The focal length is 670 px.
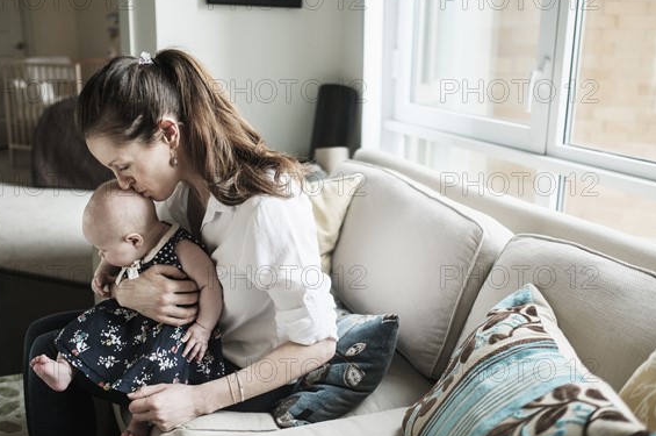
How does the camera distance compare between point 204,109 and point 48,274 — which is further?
point 48,274

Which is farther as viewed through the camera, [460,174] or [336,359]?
[460,174]

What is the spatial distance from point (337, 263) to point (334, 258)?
3 cm

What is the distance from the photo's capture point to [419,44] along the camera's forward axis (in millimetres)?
2771

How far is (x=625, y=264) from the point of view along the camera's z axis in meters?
1.22

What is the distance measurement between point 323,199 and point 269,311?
2.14ft

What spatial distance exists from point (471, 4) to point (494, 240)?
1.33m

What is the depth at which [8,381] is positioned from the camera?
7.89 ft

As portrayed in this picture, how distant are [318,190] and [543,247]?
2.68 feet

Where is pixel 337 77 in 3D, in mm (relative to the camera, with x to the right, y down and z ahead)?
(42, -632, 3026)

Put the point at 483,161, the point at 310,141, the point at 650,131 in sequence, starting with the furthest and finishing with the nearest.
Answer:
the point at 310,141
the point at 483,161
the point at 650,131

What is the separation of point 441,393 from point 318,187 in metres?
0.98

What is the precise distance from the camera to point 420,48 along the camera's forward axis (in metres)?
2.77

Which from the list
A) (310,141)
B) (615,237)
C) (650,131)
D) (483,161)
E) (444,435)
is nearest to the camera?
(444,435)

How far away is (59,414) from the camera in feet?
4.89

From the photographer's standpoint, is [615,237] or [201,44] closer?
[615,237]

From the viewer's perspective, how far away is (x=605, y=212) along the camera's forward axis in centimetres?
210

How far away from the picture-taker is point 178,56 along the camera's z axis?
139cm

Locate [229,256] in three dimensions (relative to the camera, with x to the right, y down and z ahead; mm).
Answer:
(-199, 77, 1357)

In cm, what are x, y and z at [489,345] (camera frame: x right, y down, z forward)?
(27, 22, 114)

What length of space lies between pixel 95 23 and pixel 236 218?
23.1 feet

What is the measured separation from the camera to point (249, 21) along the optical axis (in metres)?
2.84

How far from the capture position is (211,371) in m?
1.38
